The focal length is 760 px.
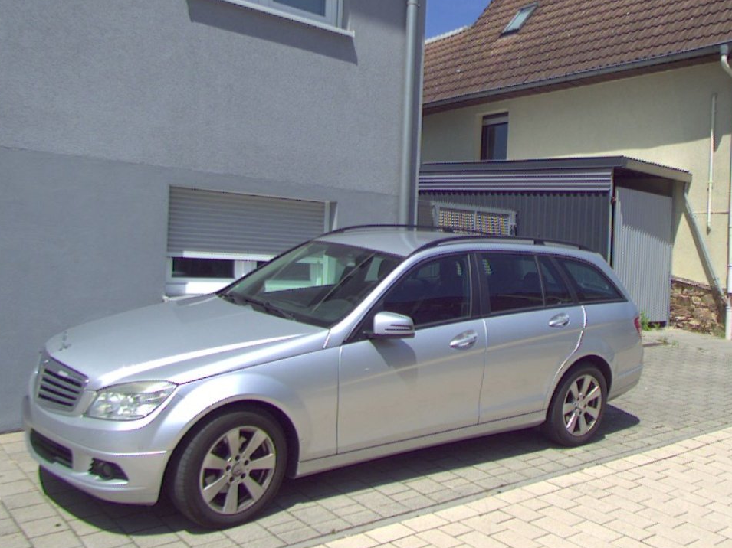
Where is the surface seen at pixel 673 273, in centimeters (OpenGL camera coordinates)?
(514, 1, -1251)

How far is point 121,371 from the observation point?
12.5ft

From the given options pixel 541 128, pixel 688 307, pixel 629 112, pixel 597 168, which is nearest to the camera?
pixel 597 168

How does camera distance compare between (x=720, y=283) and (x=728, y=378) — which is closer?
(x=728, y=378)

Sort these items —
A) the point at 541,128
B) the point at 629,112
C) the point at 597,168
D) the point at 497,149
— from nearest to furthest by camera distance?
1. the point at 597,168
2. the point at 629,112
3. the point at 541,128
4. the point at 497,149

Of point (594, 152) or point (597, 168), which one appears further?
point (594, 152)

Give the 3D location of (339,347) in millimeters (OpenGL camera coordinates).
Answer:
(-145, -393, -4195)

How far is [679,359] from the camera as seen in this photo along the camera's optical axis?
899 centimetres

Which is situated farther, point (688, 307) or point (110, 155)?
point (688, 307)

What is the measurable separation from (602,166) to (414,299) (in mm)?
6171

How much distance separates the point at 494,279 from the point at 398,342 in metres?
1.88

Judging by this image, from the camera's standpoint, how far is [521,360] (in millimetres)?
4942

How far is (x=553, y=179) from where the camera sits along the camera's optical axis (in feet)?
40.2

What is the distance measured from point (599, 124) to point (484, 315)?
10.1m

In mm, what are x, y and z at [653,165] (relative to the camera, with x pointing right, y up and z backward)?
(4429, 1604, -11529)

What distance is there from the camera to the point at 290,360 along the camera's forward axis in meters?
4.02

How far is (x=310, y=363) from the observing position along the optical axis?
4.06m

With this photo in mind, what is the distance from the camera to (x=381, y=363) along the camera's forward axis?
432 centimetres

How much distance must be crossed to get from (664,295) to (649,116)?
9.94 ft

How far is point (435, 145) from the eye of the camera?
56.9ft

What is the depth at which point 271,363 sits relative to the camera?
3946 mm

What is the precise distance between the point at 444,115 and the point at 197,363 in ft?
46.4

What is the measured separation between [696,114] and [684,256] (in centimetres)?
226
